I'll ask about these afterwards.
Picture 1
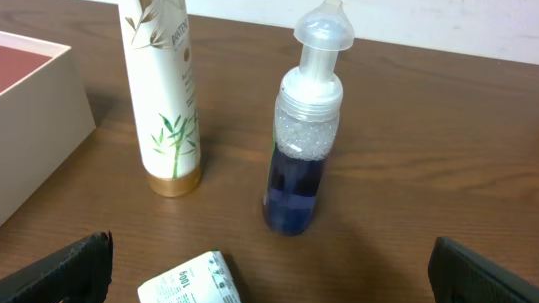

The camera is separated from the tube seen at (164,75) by 20.6 centimetres.
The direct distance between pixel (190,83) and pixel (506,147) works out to 38.6 centimetres.
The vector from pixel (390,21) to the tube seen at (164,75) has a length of 48.8 centimetres.
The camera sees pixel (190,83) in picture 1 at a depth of 23.1 centimetres.
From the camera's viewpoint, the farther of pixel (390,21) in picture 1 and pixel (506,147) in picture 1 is pixel (390,21) in picture 1.
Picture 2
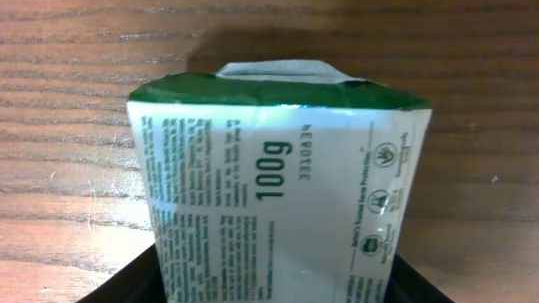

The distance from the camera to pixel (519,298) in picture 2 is 10.4 centimetres.
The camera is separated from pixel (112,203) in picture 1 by 27.7 centimetres.
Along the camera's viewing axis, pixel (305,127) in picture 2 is 5.6 centimetres out.
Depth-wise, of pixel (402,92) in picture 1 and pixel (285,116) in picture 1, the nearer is pixel (285,116) in picture 1.
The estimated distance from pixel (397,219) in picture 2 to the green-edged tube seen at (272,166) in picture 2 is 2.7 centimetres.
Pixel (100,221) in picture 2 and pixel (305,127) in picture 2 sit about 7.5 centimetres from each other.
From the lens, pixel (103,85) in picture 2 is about 8.7 centimetres away.
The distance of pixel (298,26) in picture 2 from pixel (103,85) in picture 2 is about 5.5 centimetres.
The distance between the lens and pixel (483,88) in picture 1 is 49.7 centimetres.
